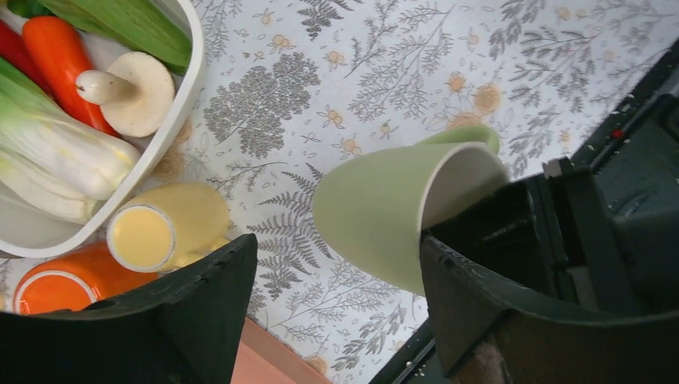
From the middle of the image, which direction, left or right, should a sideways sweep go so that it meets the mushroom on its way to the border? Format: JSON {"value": "left"}
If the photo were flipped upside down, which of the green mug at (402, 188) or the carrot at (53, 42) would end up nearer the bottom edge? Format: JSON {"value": "the carrot"}
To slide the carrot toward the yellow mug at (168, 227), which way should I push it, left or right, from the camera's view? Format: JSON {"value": "right"}
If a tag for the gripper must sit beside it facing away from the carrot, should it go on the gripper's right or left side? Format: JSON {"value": "right"}
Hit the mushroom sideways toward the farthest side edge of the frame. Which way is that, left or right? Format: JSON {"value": "right"}
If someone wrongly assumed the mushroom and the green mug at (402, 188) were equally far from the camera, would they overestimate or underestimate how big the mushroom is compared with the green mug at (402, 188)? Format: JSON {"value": "underestimate"}
